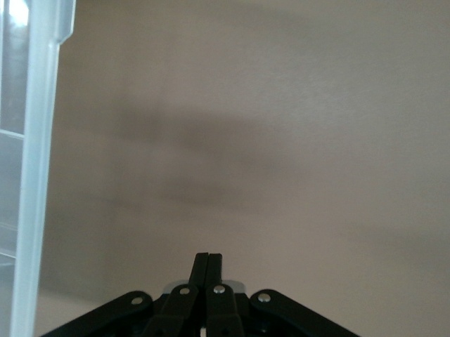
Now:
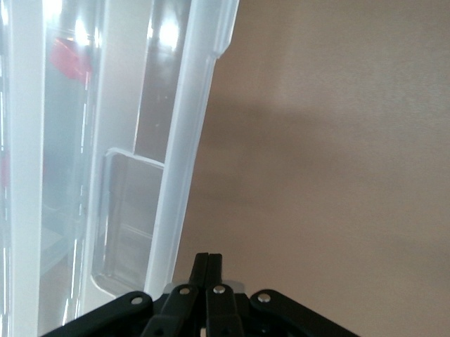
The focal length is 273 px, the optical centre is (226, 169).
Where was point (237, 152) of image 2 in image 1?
[97, 134]
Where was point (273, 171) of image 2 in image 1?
[130, 150]
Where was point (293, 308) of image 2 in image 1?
on the gripper
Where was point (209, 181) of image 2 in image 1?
[75, 163]
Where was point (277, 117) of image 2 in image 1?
[128, 101]
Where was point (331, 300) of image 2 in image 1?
[190, 259]
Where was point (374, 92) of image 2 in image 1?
[202, 79]
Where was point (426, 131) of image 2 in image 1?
[242, 111]
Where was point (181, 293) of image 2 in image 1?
on the gripper
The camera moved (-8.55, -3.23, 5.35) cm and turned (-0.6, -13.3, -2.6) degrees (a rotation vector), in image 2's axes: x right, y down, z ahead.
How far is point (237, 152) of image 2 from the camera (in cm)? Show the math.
Same point in image 1: (97, 134)
Lens distortion: small
Without the rotation = (97, 134) rotated by (0.6, 13.3, 2.6) degrees = (169, 130)
Shift in x = 169 - 237 = -68 px
Pixels from centre = 169 - 226 = -57 px
Depth = (focal length * move right - pixels from centre * move ahead) / shift = (273 * (-8.55) - (-57) * 5.35) / (-68) = (-2334.15 - (-304.95)) / (-68) = -2029.2 / (-68) = 29.8 cm
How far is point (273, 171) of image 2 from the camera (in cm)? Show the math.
Same point in image 1: (130, 150)
Lens distortion: small
Without the rotation = (130, 150) rotated by (0.6, 13.3, 2.6) degrees = (198, 145)
Shift in x = 198 - 273 = -75 px
Pixels from centre = 198 - 226 = -28 px
Depth = (focal length * move right - pixels from centre * move ahead) / shift = (273 * (-8.55) - (-28) * 5.35) / (-75) = (-2334.15 - (-149.8)) / (-75) = -2184.35 / (-75) = 29.1 cm
